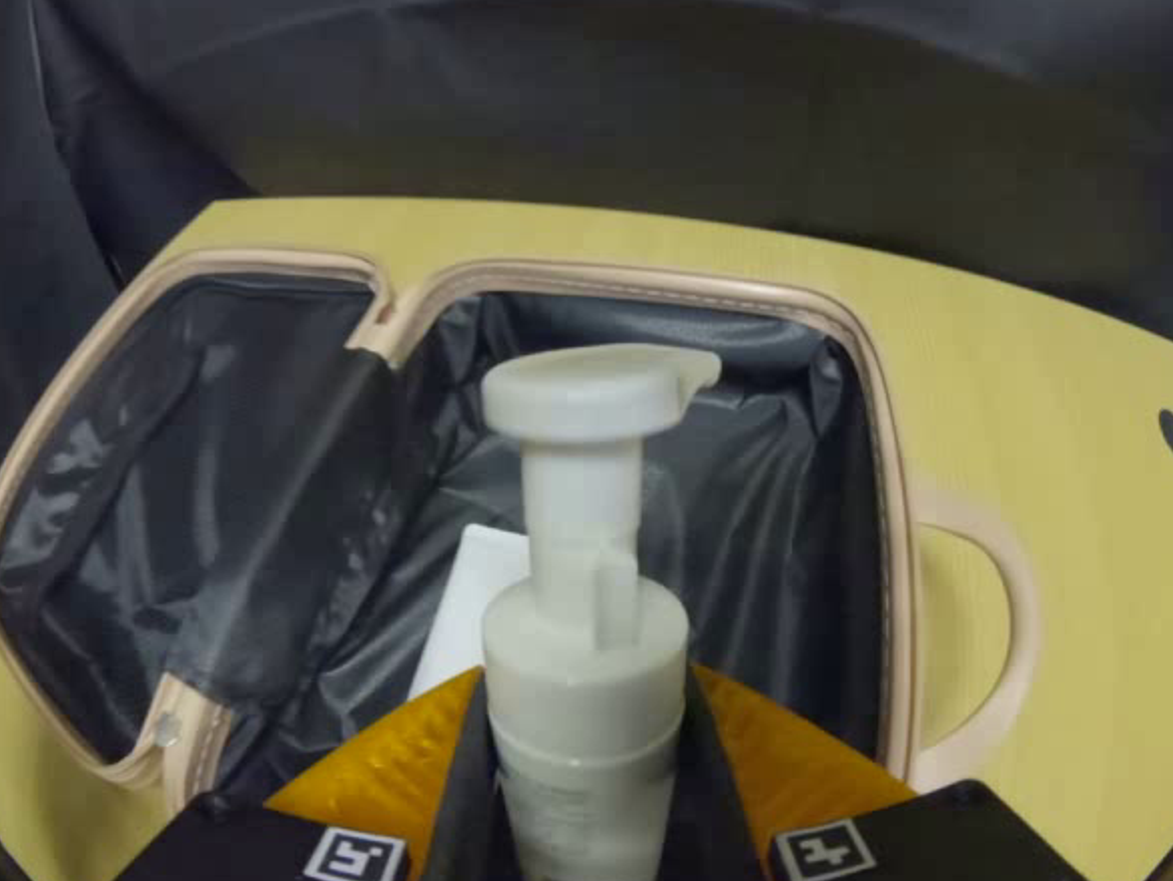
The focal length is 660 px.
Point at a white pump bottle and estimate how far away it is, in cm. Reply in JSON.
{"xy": [584, 659], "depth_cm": 9.5}
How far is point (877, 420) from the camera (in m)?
0.267
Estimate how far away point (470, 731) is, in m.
0.111
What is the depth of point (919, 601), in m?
0.211
